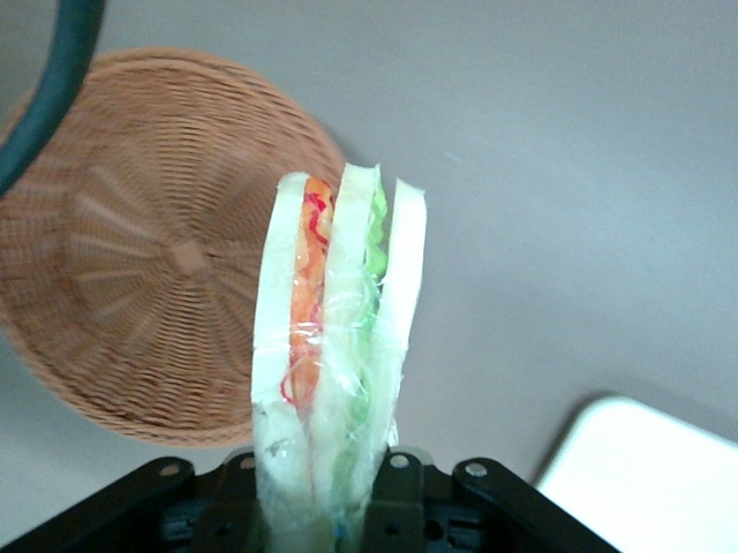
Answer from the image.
Could you work out the distance between point (189, 472) and point (253, 509) (cm)? Roughly 3.0 cm.
Give the pixel coordinates of a sandwich. (334, 346)
Any round reddish-brown wicker basket in view? Yes or no? Yes.
Can you tell how far point (28, 153) is from the camera (cm)? Roughly 27.0 cm.
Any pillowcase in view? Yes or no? No.
